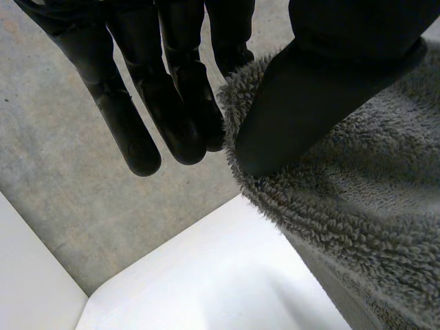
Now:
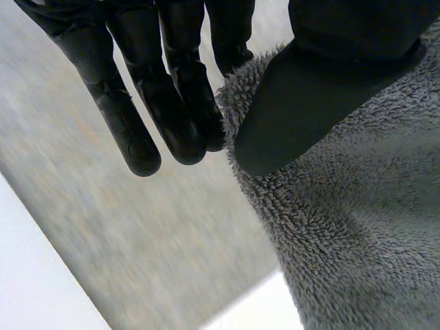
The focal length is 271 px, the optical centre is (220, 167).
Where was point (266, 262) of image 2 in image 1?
[217, 192]
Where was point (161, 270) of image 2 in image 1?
[105, 195]
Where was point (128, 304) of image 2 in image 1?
[68, 227]
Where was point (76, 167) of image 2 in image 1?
[2, 73]
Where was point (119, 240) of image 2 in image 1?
[57, 161]
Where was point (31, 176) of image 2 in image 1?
out of view
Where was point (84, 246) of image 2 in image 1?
[15, 164]
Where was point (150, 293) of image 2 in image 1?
[93, 217]
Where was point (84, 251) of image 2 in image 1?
[16, 170]
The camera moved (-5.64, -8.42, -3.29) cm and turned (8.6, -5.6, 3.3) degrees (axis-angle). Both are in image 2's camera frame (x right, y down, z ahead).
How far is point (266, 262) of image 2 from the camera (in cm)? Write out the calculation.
Same point in image 1: (217, 192)
Lens distortion: small
With the camera's turn undone = (217, 192) rotated by (-8.6, 5.6, -3.3) degrees = (247, 233)
Shift in y = 233 - 262 = -29 px
Pixels from centre = 233 - 167 = 66 px
Depth = (focal length * move down - pixels from centre * move ahead) / shift = (271 * (-8.42) - 66 * (-3.29)) / (-29) = (-2281.82 - (-217.14)) / (-29) = -2064.68 / (-29) = 71.2 cm
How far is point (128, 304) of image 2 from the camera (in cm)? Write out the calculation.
Same point in image 1: (68, 227)
Lens distortion: small
With the camera's turn undone = (68, 227) rotated by (-8.6, 5.6, -3.3) degrees = (100, 275)
Shift in y = 275 - 304 = -29 px
Pixels from centre = 275 - 167 = 108 px
Depth = (focal length * move down - pixels from centre * move ahead) / shift = (271 * (-8.42) - 108 * (-3.29)) / (-29) = (-2281.82 - (-355.32)) / (-29) = -1926.5 / (-29) = 66.4 cm
